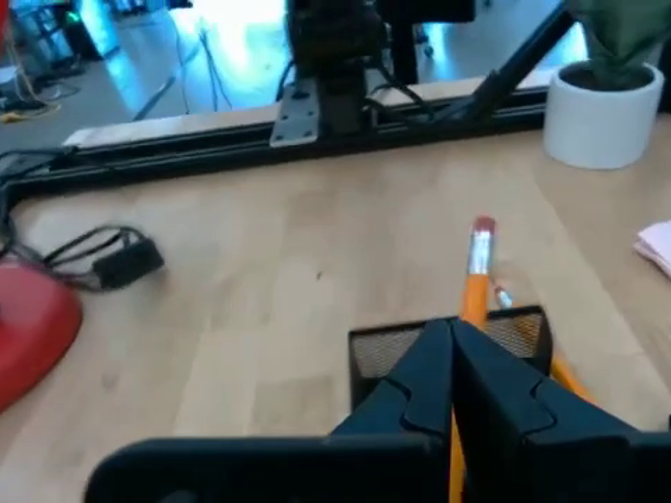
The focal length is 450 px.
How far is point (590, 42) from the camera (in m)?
0.379
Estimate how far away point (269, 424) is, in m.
0.255
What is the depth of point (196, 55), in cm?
362.8
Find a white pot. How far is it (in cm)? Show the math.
Pixel: (600, 120)
Opposite edges: (546, 115), (655, 117)
Apparent span = √((655 - 546)² + (117 - 115)²) = 109 px
Physical span ≈ 9.4 cm
Depth = focal length × physical span / apparent span = 450 × 9.4 / 109 = 38.8 cm
